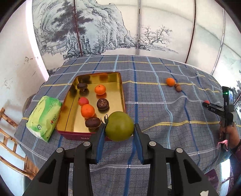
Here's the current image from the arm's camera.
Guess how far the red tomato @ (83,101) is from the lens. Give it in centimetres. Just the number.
27.0
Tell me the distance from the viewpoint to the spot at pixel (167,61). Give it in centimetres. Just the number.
55.4
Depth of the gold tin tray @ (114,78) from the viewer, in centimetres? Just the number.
35.9
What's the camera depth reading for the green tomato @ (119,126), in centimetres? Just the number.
9.7
